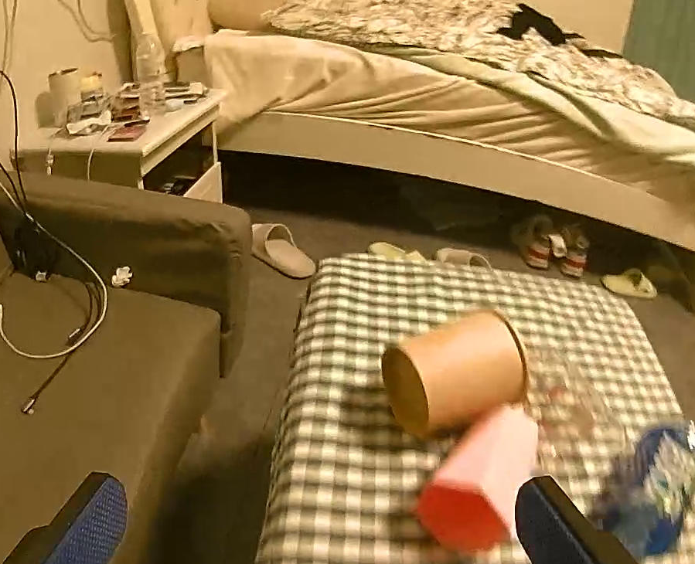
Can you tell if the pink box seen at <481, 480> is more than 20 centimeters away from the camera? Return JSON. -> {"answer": true}
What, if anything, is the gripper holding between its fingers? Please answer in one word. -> Nothing
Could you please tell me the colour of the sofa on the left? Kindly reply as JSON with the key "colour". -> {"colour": "brown"}
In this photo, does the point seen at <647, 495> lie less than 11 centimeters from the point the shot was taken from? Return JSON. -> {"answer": false}
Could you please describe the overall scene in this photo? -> This is a bedroom with a bed along the back, a bedside table on the left and a dark sofa with cables lying on it. In front is a surface covered with a checked cloth, holding a brown cylindrical container, a pink object and some clear and blue plastic items. Several shoes and slippers are on the floor near the bed.
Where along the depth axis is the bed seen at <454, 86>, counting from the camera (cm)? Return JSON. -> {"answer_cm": 124}
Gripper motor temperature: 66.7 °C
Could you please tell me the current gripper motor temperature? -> The gripper motor temperature is 66.7 °C.
